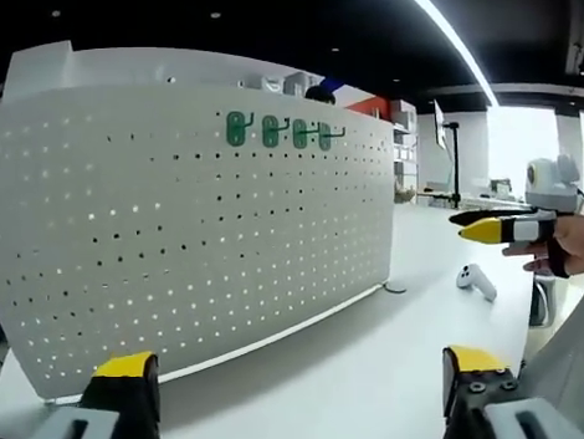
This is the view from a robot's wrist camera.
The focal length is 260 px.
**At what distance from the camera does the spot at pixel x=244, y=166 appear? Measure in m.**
It's about 0.326 meters away.

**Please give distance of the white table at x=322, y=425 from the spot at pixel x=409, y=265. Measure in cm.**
It comes to 57.3 centimeters.

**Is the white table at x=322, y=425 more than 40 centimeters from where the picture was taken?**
No

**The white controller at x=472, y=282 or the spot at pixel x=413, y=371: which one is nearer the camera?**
The spot at pixel x=413, y=371 is closer.

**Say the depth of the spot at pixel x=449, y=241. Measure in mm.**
That's 910 millimeters.

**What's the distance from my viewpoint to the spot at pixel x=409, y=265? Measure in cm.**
The depth is 69.6 centimeters.

